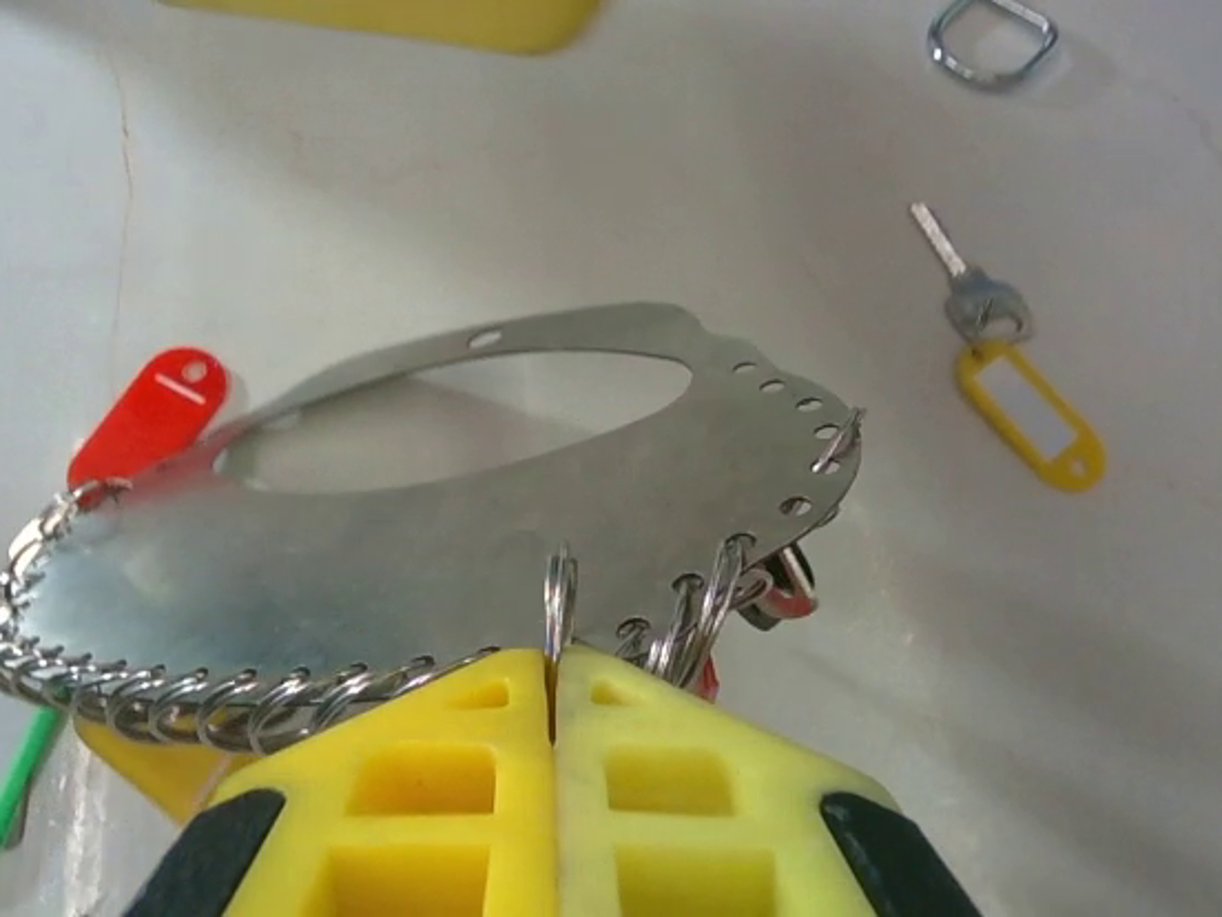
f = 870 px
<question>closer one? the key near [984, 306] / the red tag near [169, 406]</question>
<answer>the red tag</answer>
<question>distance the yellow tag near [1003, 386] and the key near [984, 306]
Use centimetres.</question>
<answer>about 2.7 centimetres</answer>
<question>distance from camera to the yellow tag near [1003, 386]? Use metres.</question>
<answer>about 0.243 metres</answer>
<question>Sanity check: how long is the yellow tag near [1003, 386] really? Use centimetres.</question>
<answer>about 4.8 centimetres</answer>
